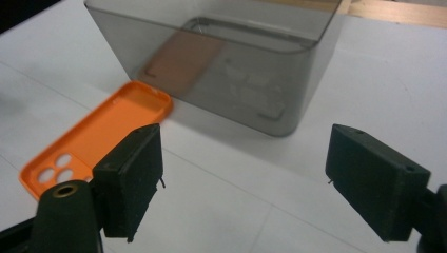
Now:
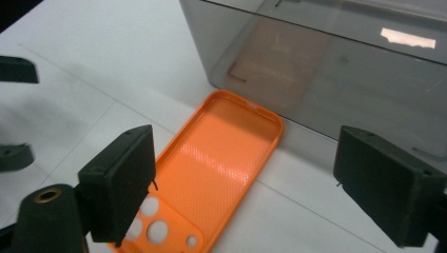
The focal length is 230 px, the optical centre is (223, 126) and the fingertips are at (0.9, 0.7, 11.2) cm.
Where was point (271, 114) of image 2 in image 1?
[165, 95]
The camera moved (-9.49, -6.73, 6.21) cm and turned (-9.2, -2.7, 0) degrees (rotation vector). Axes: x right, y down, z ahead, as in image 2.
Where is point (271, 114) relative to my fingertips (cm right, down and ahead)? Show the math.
Match in image 1: (165, 95)
Lens distortion: small
Without the rotation = (165, 95) rotated by (9.2, 2.7, 0) degrees = (175, 57)
Shift in x = 175 - 271 = -96 px
Pixels from centre = 175 - 223 = -48 px
Depth = (focal length * move right - pixels from centre * move ahead) / shift = (230 * (-9.49) - (-48) * 6.21) / (-96) = (-2182.7 - (-298.08)) / (-96) = -1884.62 / (-96) = 19.6 cm
Right of the camera = (x - centre x) * depth / focal length = (271 - 223) * 19.6 / 230 = 4.1 cm
Down from the camera = (y - centre y) * depth / focal length = (114 - 126) * 19.6 / 230 = -1.0 cm
From the fingertips = (right, down, depth) - fingertips = (4.1, -1.0, 19.6) - (0.9, 0.7, 11.2) = (3.2, -1.7, 8.4) cm
Between the fingers? no
